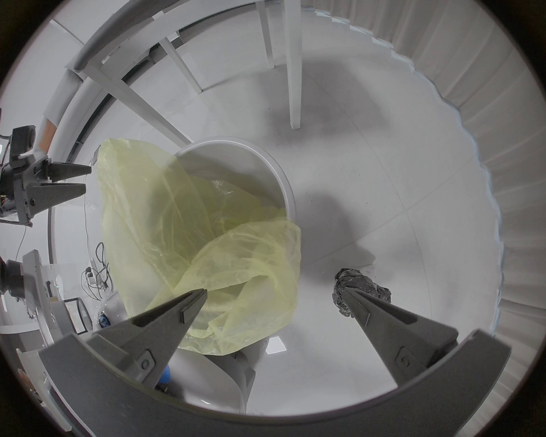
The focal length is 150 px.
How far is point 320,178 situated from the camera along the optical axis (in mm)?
392

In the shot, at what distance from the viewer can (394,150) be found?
0.366m

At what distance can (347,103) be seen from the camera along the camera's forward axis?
40.1 cm

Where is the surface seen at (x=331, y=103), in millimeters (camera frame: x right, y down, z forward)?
(204, -399, 408)

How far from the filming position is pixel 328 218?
0.381 metres

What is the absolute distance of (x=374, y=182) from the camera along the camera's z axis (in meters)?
0.369

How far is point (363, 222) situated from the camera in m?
0.366

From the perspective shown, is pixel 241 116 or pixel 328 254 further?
pixel 241 116

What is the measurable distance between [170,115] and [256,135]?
47.3 cm

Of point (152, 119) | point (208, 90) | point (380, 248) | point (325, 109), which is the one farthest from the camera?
point (208, 90)

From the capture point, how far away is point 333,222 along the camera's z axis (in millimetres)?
378

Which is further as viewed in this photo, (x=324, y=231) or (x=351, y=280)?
(x=324, y=231)

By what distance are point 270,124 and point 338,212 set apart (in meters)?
0.343

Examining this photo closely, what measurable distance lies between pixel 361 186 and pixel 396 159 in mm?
175

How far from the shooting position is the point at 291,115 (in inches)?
14.37

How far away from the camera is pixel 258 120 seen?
1.428 feet

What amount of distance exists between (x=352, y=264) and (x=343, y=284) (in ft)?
0.358

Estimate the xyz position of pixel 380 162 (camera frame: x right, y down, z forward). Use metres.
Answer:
(0.329, -0.171, 0.371)

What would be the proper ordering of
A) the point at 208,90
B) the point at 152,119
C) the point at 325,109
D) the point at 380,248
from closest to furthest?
the point at 152,119 < the point at 380,248 < the point at 325,109 < the point at 208,90

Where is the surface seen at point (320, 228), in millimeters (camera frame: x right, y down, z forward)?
(126, 24, 382)

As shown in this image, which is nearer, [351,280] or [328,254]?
[351,280]

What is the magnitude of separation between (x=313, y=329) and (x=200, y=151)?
0.496 m

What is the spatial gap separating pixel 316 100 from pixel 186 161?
0.485 m
